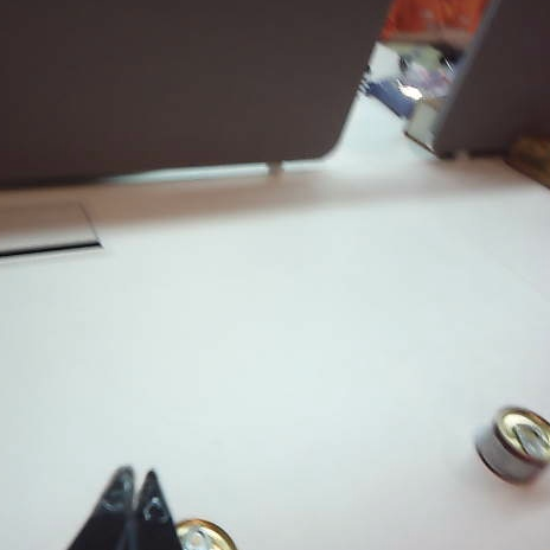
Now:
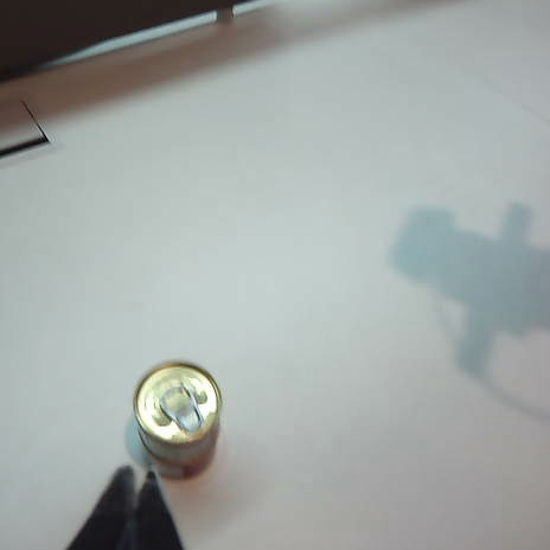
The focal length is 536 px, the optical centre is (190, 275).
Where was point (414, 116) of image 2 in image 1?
[446, 290]
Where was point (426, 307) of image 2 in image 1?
[459, 480]
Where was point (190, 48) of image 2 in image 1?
[241, 191]
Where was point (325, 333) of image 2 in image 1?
[356, 489]
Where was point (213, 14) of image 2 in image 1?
[265, 167]
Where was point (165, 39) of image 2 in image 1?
[219, 179]
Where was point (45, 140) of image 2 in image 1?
[97, 244]
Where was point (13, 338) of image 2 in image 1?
[33, 431]
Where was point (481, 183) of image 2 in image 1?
[512, 364]
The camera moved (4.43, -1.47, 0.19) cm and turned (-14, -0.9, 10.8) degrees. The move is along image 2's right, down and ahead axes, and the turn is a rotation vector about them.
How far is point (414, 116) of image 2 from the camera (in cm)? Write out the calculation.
Match in image 1: (446, 290)
Lens distortion: small
Without the rotation = (446, 290) rotated by (14, 0.9, -10.8) degrees = (451, 106)
Disparity in x = 451 − 414 = 37 px
Pixels from centre = 451 − 190 = 261 px
Depth = (focal length × move right − pixels from centre × move ahead) / disparity = (536 × 4.43 − 261 × 0.19) / 37 = (2374.48 − 49.59) / 37 = 2324.89 / 37 = 62.8 cm
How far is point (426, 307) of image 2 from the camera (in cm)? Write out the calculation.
Match in image 1: (459, 480)
Lens distortion: small
Without the rotation = (459, 480) rotated by (14, 0.9, -10.8) degrees = (477, 291)
Disparity in x = 477 − 426 = 51 px
Pixels from centre = 477 − 190 = 287 px
Depth = (focal length × move right − pixels from centre × move ahead) / disparity = (536 × 4.43 − 287 × 0.19) / 51 = (2374.48 − 54.53) / 51 = 2319.95 / 51 = 45.5 cm
